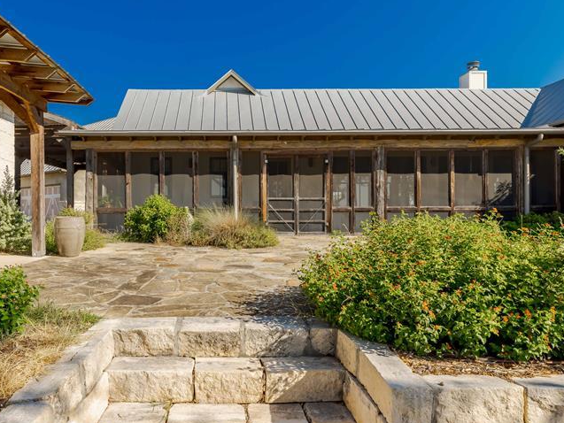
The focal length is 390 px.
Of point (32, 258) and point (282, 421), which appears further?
point (32, 258)

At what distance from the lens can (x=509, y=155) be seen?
10.9 m

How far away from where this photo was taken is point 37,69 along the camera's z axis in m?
4.94

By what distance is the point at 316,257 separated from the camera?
361cm

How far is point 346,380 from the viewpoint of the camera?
2575 mm

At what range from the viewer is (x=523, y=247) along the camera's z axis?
3167mm

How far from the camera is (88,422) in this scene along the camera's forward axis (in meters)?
2.06

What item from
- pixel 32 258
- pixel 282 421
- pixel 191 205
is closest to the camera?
pixel 282 421

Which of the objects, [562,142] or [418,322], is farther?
[562,142]

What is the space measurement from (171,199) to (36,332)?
7638 mm

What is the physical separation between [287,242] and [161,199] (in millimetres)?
2879

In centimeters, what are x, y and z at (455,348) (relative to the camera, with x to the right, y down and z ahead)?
(106, 86, 264)

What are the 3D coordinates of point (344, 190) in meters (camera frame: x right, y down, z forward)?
(1.54, -0.53, 10.46)

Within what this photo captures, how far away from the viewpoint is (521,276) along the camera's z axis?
2.87m

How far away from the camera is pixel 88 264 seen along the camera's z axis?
5.22 m

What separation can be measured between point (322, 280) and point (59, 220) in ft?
14.7

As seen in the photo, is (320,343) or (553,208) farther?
(553,208)

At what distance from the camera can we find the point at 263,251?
6.79 meters

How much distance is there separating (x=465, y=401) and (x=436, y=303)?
0.66 m

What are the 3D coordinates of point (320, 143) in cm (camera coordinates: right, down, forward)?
(89, -172, 1019)

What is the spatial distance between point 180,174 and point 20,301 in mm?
7532

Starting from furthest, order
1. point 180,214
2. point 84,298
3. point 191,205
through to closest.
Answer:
point 191,205, point 180,214, point 84,298

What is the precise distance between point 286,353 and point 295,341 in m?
0.11
